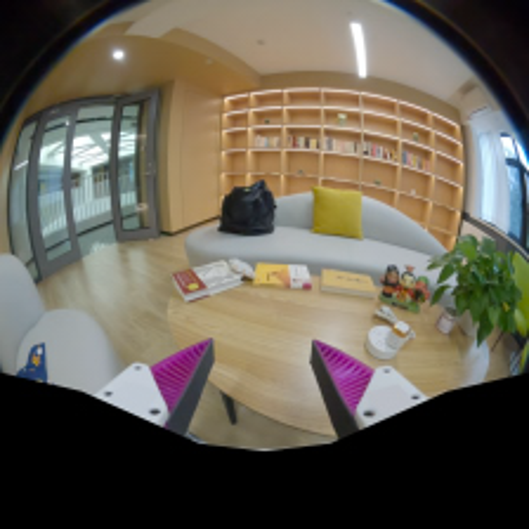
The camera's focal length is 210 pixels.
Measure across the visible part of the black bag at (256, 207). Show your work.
Physical span ~ 35.0 cm
Opposite edges: (223, 207), (275, 207)
Span in the image = 275 - 223 = 52 px
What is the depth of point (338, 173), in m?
2.60
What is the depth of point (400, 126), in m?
1.83
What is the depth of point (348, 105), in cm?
207.1
